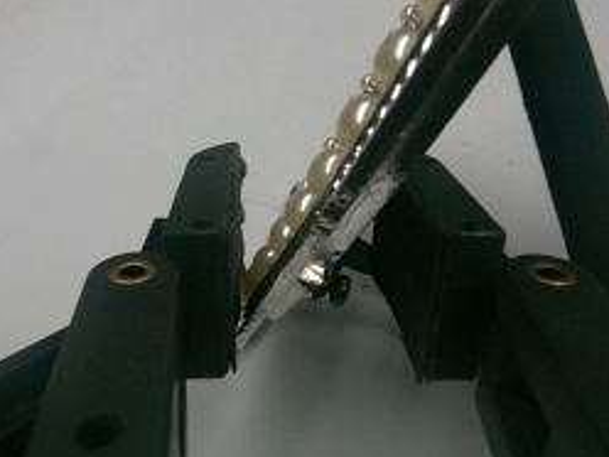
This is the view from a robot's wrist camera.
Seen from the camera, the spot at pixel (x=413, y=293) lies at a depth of 3.6 in.
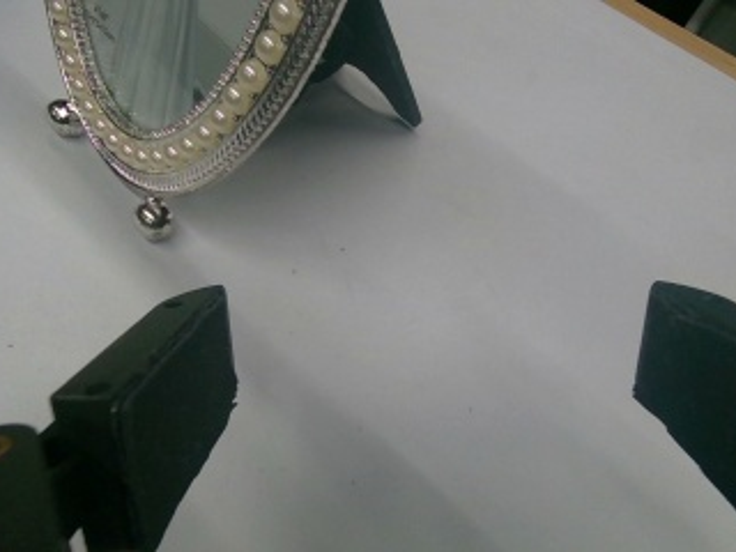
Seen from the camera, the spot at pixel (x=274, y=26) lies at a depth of 4.3 in.
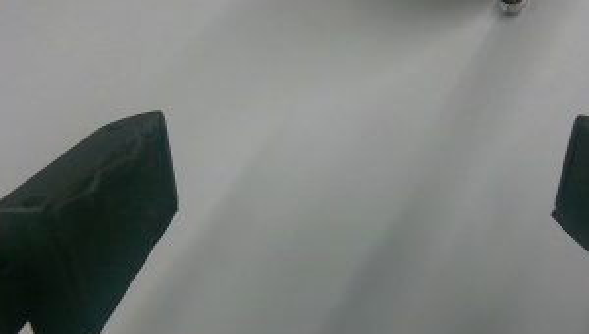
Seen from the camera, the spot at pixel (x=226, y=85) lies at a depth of 7.9 in.
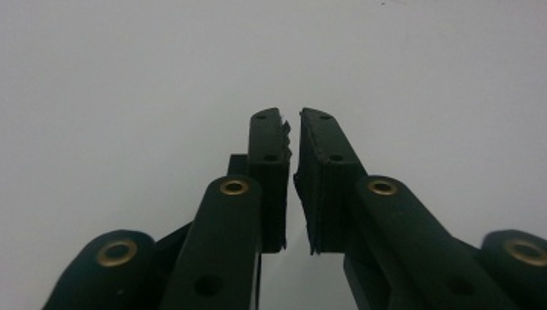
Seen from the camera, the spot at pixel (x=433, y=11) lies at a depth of 8.0 in.
